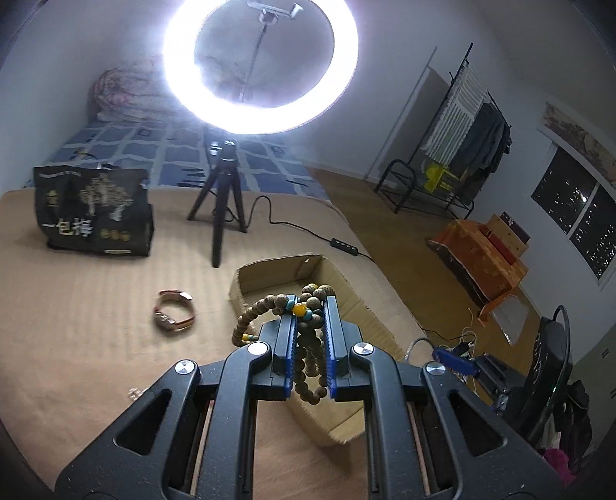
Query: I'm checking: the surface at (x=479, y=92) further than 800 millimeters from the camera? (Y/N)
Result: Y.
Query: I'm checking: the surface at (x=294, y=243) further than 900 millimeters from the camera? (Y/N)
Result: N.
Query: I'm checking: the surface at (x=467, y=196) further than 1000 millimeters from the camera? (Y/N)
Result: Y.
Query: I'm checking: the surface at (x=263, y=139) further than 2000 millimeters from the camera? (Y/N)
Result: N.
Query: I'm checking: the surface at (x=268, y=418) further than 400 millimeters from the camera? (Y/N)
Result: N.
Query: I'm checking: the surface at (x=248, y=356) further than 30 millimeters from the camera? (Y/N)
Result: Y.
